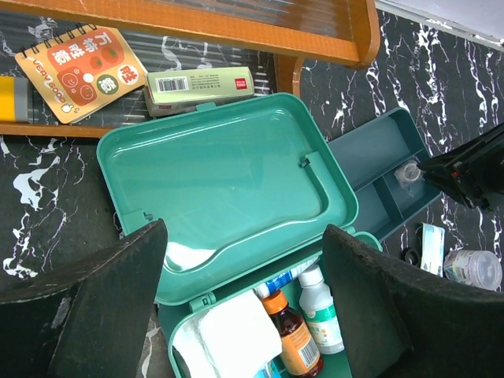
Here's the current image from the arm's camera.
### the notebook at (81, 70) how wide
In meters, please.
0.105 meters

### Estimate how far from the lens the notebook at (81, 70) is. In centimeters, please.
32.2 centimeters

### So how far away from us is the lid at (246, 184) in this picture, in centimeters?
30.4 centimeters

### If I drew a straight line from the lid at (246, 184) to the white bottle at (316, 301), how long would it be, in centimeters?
16.7 centimeters

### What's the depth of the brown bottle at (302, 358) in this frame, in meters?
0.338 meters

